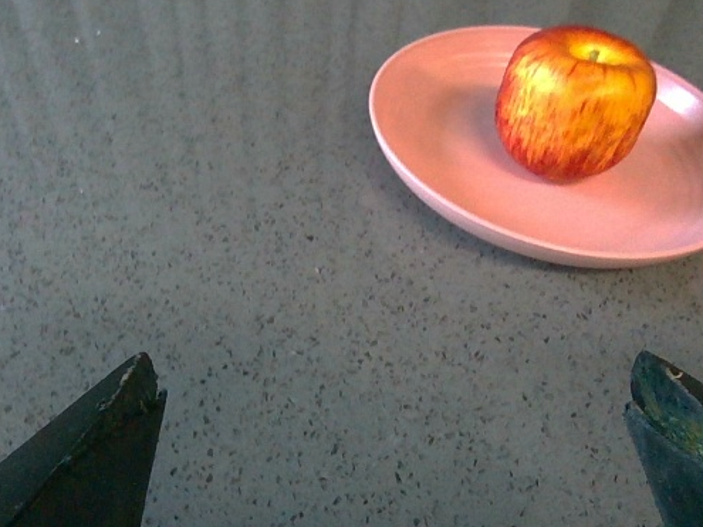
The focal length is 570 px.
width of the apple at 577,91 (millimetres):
67
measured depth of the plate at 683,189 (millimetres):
287
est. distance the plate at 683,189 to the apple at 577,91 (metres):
0.092
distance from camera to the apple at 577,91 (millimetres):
247
